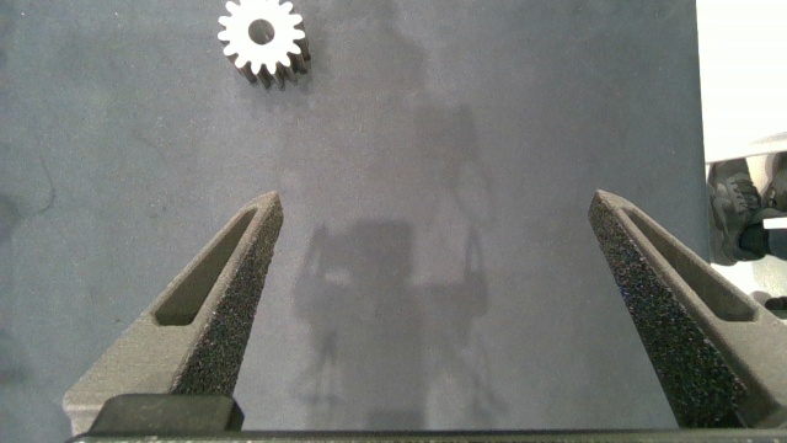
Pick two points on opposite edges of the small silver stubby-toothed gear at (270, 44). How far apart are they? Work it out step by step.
Real size ≈ 4.7 cm
Opposite edges: (225, 44), (306, 44)
Size in pixels = 306 - 225 = 81 px
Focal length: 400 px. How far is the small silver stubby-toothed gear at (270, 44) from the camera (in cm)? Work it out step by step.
Distance from the camera = focal length · real size / size in pixels = 400 · 4.7 / 81 = 23.2 cm
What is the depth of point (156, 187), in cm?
25.7
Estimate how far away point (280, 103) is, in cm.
26.6
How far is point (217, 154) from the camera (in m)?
0.261
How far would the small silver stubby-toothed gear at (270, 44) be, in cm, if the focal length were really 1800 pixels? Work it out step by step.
Distance from the camera = focal length · real size / size in pixels = 1800 · 4.7 / 81 = 104.4 cm
